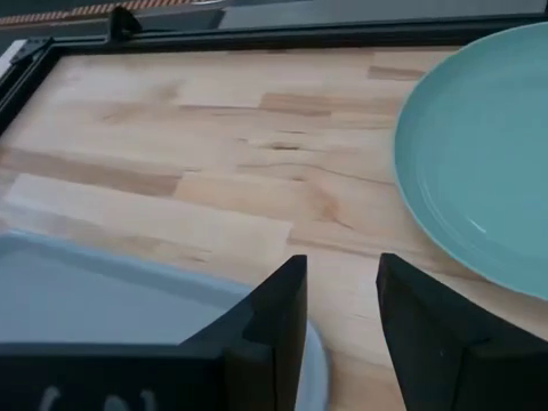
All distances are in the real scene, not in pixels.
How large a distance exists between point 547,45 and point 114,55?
587 millimetres

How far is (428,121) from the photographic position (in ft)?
1.06

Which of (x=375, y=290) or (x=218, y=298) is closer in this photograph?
(x=375, y=290)

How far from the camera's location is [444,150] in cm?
31.4

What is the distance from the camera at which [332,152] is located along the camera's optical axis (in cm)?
36.7

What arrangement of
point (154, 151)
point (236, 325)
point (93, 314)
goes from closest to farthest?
point (236, 325), point (93, 314), point (154, 151)

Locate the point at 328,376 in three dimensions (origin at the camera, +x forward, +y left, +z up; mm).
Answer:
(262, -39, -123)

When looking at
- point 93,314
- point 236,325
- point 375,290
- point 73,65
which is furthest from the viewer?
point 73,65

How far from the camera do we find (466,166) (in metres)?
0.30

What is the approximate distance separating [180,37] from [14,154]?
0.980 feet

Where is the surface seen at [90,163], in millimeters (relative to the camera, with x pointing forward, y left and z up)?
(498, 234, 53)

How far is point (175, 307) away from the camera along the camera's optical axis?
13.63 inches

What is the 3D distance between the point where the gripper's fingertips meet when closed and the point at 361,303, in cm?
19.6

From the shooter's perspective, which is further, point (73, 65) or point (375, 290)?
point (73, 65)

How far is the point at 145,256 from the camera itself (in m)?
0.39

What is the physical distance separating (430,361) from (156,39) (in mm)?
598

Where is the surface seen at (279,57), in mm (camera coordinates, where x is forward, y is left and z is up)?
(464, -7, 185)

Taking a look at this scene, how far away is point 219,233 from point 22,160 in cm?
37.1

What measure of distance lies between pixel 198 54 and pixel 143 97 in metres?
0.10

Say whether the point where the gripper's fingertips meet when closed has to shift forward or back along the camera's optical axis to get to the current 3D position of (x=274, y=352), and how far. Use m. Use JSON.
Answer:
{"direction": "back", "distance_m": 0.048}

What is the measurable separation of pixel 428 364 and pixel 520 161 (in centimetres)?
29.4

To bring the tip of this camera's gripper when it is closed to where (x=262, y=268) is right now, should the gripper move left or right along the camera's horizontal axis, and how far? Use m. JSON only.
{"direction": "left", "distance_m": 0.031}

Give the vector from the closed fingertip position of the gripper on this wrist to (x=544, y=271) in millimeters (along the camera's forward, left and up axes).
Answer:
(129, -165, -26)

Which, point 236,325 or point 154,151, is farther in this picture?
point 154,151

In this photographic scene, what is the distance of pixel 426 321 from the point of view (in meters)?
0.07

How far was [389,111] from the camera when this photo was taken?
14.41 inches

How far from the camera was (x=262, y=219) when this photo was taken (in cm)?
36.0
